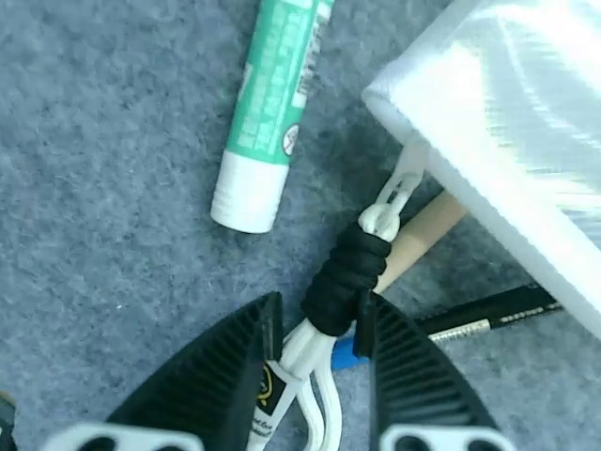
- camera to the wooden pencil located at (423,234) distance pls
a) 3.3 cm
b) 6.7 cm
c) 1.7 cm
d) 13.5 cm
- d
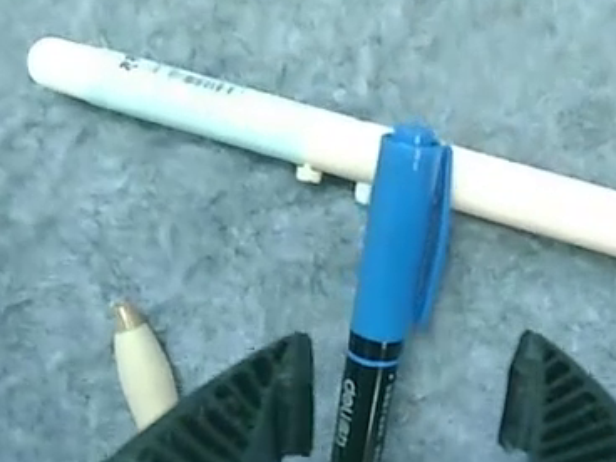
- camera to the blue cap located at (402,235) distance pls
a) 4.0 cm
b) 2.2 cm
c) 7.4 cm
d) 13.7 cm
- d
